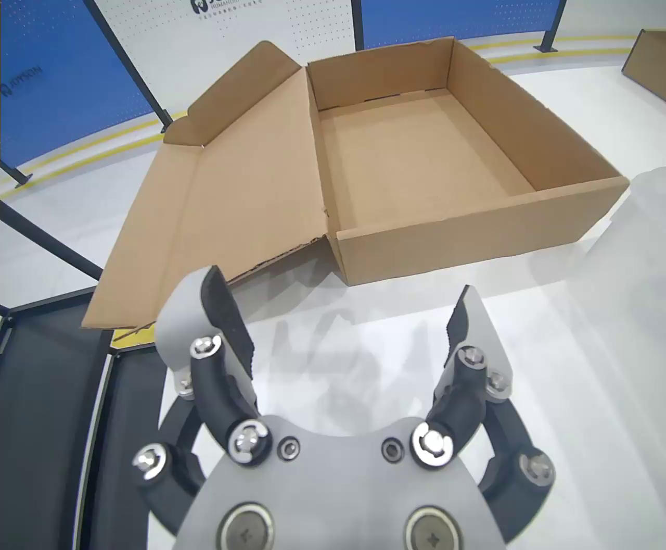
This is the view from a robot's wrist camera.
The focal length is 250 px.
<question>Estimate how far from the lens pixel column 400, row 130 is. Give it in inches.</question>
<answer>Somewhere near 12.6 in.</answer>
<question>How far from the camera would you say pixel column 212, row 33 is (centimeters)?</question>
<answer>About 137.5 cm from the camera.</answer>
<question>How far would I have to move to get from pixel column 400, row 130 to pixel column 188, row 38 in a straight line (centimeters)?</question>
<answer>~187.9 cm</answer>
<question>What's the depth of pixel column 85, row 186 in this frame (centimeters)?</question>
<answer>162.8 cm.</answer>
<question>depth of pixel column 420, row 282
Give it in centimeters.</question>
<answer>I'd say 21.2 cm.</answer>
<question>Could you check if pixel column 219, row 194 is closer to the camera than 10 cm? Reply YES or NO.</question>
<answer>NO</answer>
